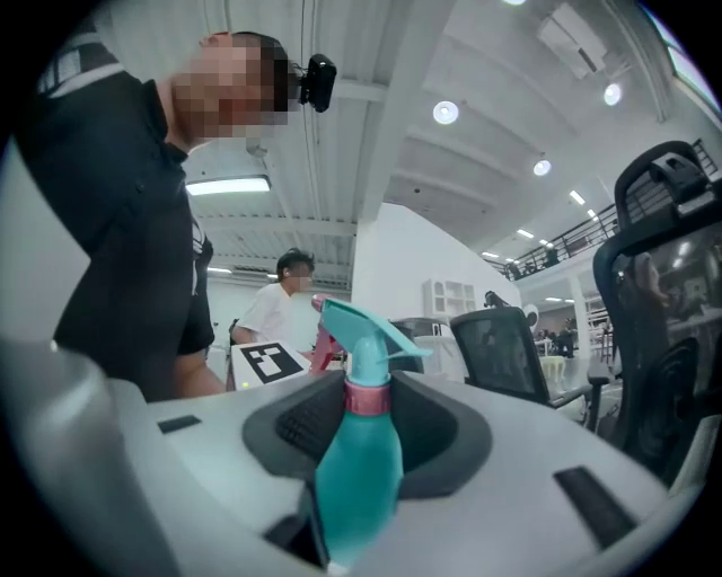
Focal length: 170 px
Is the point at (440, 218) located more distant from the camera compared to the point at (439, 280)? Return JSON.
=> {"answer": true}
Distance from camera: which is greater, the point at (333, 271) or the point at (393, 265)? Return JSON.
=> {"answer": "point at (333, 271)"}
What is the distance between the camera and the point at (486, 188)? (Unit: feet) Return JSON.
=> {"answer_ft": 12.6}
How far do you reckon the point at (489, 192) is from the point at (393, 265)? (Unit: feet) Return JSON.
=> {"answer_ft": 13.1}
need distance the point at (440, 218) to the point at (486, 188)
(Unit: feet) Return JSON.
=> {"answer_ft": 5.4}
